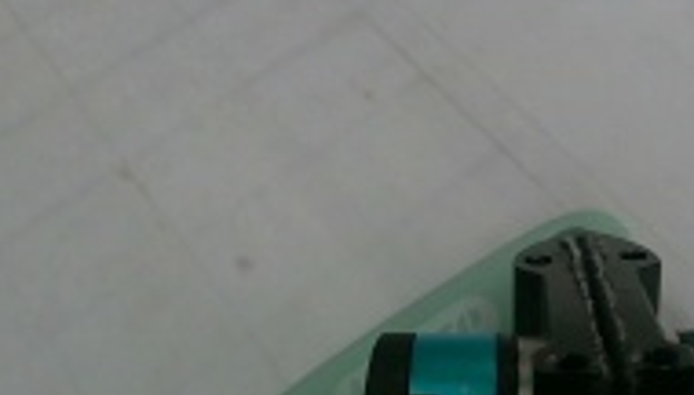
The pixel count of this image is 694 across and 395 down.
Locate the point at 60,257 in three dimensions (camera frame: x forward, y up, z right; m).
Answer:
(0.130, -0.010, -0.042)

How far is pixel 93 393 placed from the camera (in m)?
0.116

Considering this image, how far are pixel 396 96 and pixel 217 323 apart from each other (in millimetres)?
46

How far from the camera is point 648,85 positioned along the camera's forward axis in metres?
0.124

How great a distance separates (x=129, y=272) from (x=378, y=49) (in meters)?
0.054

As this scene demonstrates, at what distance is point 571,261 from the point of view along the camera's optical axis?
9.0 centimetres

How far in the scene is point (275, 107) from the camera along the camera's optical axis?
13.6 centimetres

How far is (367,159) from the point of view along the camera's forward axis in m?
0.127

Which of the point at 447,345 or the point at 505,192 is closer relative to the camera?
the point at 447,345

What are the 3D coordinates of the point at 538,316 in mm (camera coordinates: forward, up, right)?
(88, -14, 22)

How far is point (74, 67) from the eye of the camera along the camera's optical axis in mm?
150

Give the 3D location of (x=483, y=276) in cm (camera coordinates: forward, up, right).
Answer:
(11.3, -1.1, 2.0)

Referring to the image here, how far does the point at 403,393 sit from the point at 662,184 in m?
0.058

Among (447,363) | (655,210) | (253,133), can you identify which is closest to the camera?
(447,363)

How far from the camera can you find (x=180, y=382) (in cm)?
11.4

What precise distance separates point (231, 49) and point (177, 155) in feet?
0.073

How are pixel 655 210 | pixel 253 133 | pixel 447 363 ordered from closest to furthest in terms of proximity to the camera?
pixel 447 363
pixel 655 210
pixel 253 133

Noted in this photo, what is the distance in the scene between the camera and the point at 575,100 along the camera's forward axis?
12.5cm

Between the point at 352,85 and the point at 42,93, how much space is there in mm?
54

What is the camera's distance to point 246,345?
0.377 feet

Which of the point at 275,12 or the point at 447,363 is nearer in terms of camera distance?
the point at 447,363

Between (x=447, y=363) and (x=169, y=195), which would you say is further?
(x=169, y=195)

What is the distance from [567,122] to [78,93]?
3.25 inches
